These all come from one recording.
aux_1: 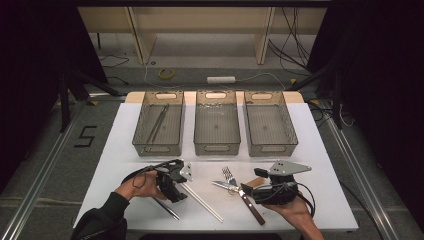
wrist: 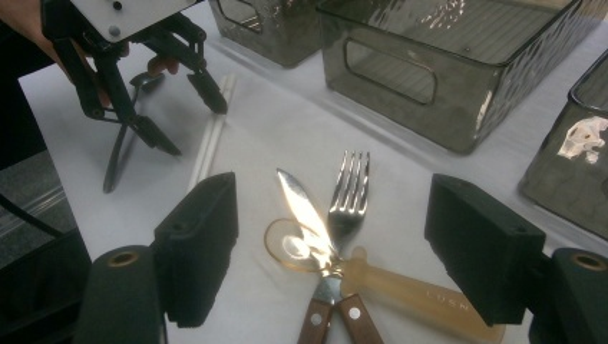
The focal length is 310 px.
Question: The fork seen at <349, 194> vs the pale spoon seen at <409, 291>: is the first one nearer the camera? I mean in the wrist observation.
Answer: no

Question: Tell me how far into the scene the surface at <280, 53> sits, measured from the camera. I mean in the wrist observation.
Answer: roughly 33.2 cm

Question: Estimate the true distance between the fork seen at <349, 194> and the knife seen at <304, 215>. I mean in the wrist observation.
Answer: roughly 3.5 cm

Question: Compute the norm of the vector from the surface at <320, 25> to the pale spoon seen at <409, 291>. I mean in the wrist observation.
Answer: roughly 21.2 cm

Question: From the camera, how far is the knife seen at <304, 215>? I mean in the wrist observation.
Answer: roughly 21.3 cm

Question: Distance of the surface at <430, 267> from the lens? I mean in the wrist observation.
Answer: roughly 18.2 cm

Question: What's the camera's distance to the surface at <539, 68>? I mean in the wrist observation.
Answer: roughly 23.5 cm

